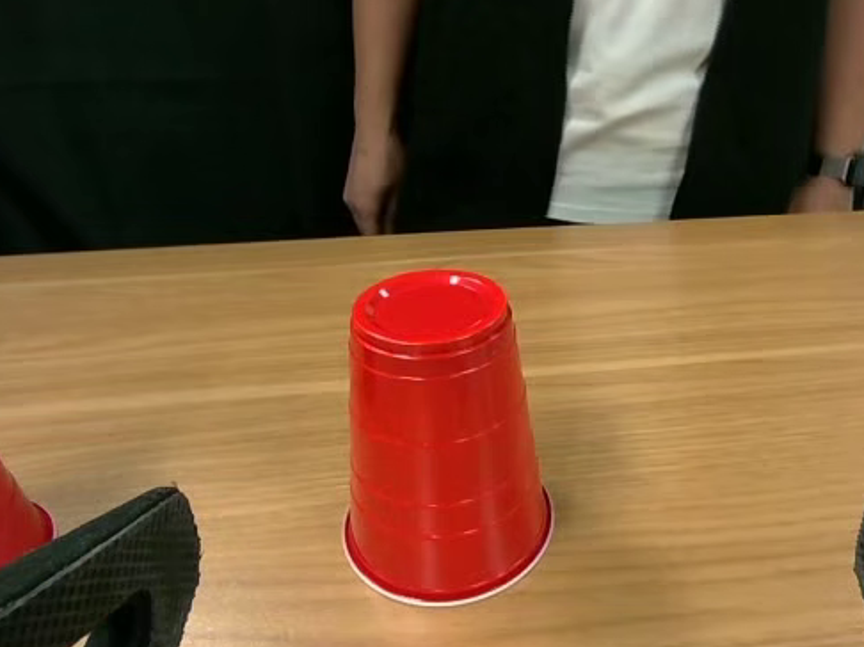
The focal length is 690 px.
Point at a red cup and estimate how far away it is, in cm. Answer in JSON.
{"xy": [450, 507], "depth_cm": 26.6}
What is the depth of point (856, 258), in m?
0.564
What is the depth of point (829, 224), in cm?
63.3
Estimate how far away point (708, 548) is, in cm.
30.2
